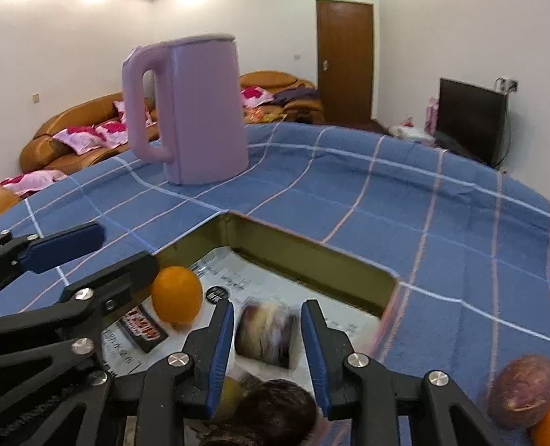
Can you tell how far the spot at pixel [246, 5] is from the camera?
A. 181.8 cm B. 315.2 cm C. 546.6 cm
B. 315.2 cm
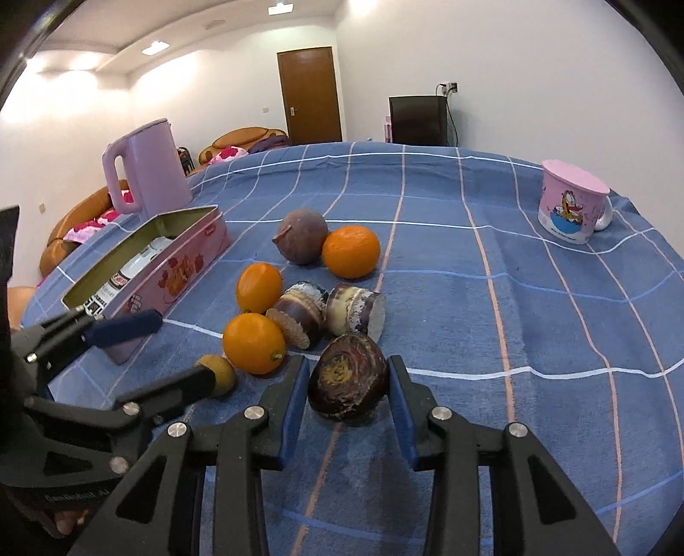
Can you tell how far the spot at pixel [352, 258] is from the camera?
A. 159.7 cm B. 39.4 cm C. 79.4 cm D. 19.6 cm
D. 19.6 cm
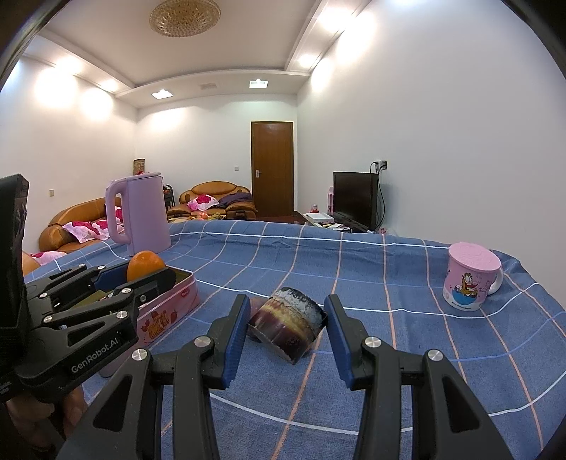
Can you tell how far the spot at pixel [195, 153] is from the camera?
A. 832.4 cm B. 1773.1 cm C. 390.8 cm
C. 390.8 cm
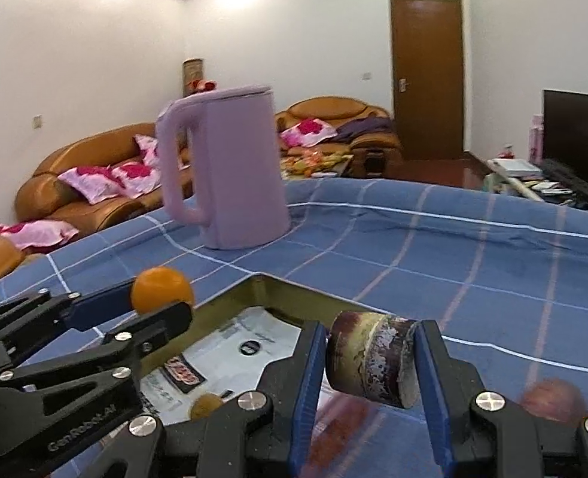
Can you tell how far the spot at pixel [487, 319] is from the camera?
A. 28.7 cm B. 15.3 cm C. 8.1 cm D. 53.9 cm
A. 28.7 cm
